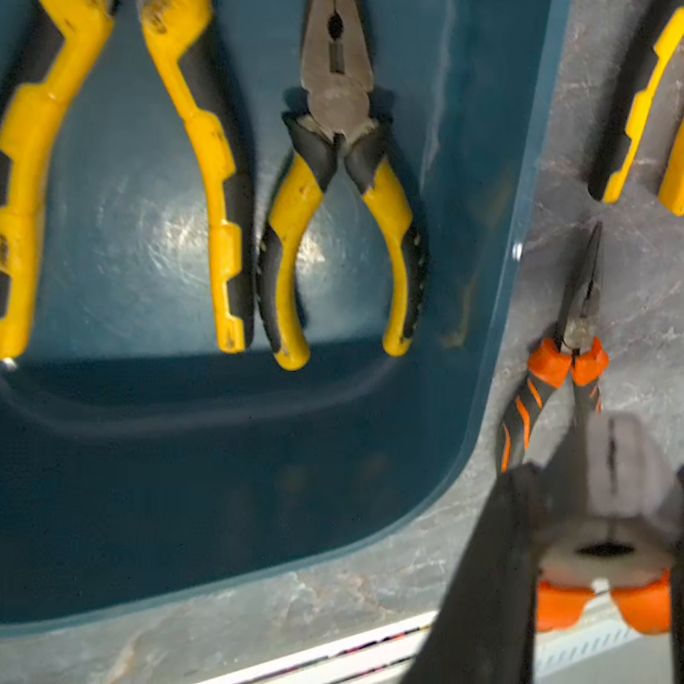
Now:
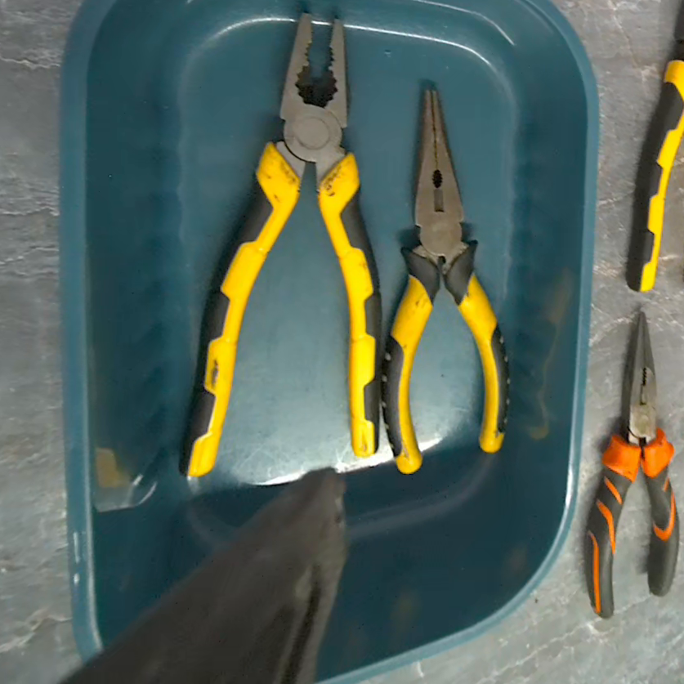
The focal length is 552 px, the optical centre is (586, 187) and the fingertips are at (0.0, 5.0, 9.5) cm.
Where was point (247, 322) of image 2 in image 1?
[52, 183]
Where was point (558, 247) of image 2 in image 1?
[497, 141]
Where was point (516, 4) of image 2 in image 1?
out of view
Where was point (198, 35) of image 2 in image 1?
out of view
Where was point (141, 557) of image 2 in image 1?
out of view
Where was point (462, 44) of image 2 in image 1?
out of view
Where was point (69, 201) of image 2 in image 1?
out of view
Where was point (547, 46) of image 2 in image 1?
out of view
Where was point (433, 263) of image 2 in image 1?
[326, 141]
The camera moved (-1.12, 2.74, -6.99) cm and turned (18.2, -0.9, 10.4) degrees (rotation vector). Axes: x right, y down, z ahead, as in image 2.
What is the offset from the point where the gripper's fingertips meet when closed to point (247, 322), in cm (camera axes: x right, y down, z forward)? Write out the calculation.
Match in image 1: (52, 183)
Lens distortion: small
Corrected for the turn = (52, 183) rotated by (-18.2, 0.9, -10.4) degrees = (52, 467)
Disparity in x = 52 - 247 = -195 px
Pixels from centre = 52 - 586 = -534 px
Depth = (focal length * move right - pixels from centre * move ahead) / disparity = (552 * (-1.12) - (-534) * (-6.99)) / (-195) = (-618.24 - 3732.66) / (-195) = -4350.9 / (-195) = 22.3 cm
Right of the camera ~ -13.8 cm
Down from the camera ~ 5.1 cm
From the fingertips = (right, down, depth) - fingertips = (-13.8, 5.1, 22.3) - (0.0, 5.0, 9.5) = (-13.8, 0.1, 12.8) cm
Between the fingers? no
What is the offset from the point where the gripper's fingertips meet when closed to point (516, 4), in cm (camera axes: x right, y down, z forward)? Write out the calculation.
Match in image 1: out of view, so can't triangulate
Depth by eye ~ 20.8 cm
Right of the camera ~ -2.7 cm
Down from the camera ~ -6.5 cm
From the fingertips = (right, down, depth) - fingertips = (-2.7, -6.5, 20.8) - (0.0, 5.0, 9.5) = (-2.7, -11.5, 11.3) cm
Between the fingers? no
